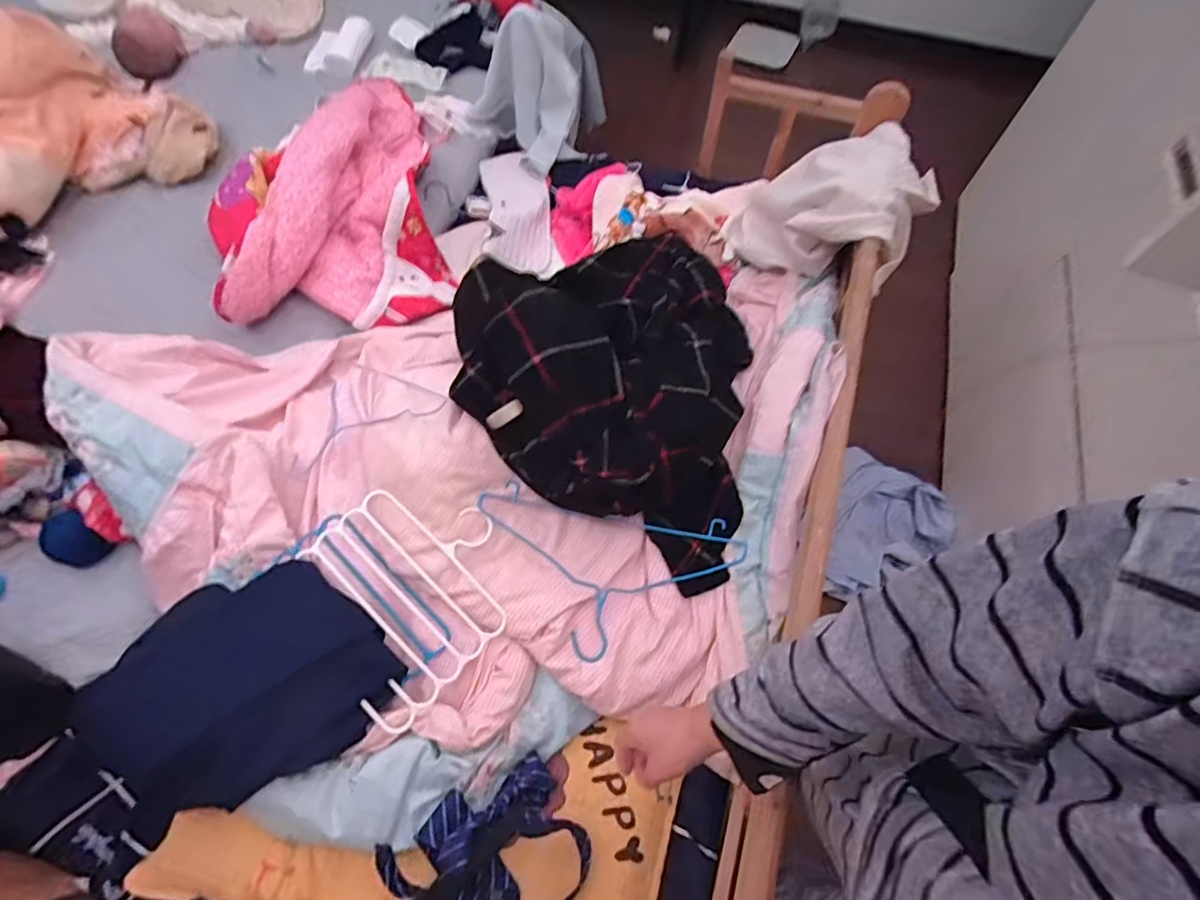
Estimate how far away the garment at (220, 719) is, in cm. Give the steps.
Endpoints: (109, 772), (363, 609)
Physical size ~ 38.2 cm
Apparent size = sqrt((363 - 109)**2 + (772 - 609)**2) = 302 px
Focal length ~ 550 px
Distance = focal length * physical size / apparent size = 550 * 38.2 / 302 = 69.6 cm
